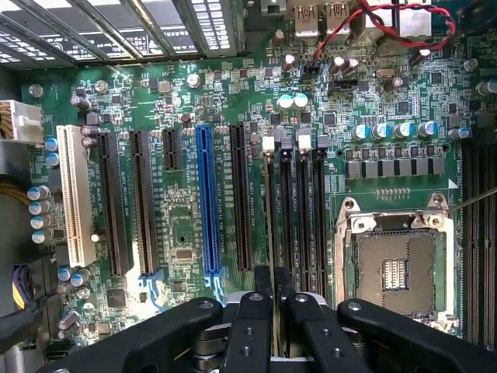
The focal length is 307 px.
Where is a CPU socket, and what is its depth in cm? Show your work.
Location: (396, 268)
Opposite edges: (334, 265), (453, 260)
Apparent span = sqrt((453 - 334)**2 + (265 - 260)**2) = 119 px
Real span ~ 7.8 cm
Depth = focal length * real span / apparent span = 307 * 7.8 / 119 = 20.1 cm
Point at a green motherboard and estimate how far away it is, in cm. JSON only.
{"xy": [180, 102], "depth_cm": 19.3}
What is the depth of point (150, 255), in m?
0.191
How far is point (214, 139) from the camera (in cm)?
19.4
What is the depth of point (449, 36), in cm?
18.5
